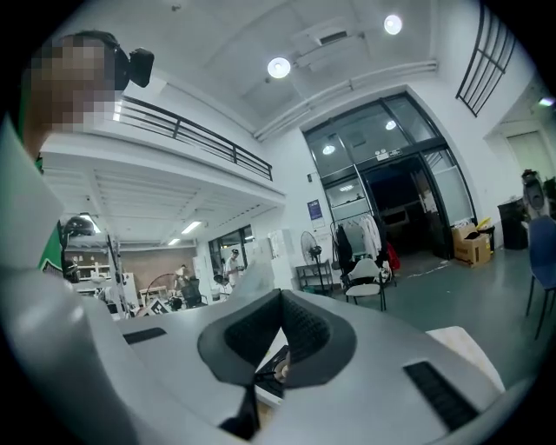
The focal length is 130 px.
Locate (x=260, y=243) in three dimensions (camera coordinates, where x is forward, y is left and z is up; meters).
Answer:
(3.834, 0.634, -0.567)

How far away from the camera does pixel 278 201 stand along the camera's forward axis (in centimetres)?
363.3

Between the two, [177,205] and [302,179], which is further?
[302,179]

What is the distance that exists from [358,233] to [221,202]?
12.236 ft

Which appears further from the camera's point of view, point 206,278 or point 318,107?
point 206,278

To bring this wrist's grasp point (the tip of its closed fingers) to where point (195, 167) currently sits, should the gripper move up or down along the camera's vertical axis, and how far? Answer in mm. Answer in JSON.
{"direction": "up", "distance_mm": 971}

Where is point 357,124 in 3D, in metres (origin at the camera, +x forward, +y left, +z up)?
(3.201, -2.386, 3.150)

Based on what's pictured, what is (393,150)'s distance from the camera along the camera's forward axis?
8.557 feet

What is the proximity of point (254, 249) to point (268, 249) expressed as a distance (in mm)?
551

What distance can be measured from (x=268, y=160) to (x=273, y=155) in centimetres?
25.9

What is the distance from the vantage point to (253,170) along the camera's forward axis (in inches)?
139.14

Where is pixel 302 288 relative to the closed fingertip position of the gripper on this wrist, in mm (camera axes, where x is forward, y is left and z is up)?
(3271, -587, -1689)

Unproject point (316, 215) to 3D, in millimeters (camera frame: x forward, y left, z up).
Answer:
(3438, -938, 257)

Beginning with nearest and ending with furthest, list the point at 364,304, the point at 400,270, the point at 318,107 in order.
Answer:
the point at 364,304 → the point at 400,270 → the point at 318,107

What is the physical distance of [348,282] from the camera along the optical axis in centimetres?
209.8

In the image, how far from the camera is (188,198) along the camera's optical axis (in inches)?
107.71

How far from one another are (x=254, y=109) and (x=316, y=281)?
6.186 m

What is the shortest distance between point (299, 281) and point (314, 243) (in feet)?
4.101

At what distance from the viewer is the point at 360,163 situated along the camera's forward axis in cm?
311.3

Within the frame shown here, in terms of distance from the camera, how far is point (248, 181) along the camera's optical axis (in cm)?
278.6

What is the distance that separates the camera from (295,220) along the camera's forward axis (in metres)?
3.745

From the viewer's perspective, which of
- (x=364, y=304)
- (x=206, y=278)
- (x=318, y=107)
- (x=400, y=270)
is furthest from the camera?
(x=206, y=278)

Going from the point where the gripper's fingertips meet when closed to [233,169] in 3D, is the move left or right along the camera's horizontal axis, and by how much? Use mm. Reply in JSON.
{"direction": "left", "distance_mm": 925}

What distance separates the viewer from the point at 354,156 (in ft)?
10.760

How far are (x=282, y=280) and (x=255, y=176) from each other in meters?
2.651

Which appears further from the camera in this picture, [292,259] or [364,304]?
[292,259]

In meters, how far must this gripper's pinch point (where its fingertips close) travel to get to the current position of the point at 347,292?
2.225
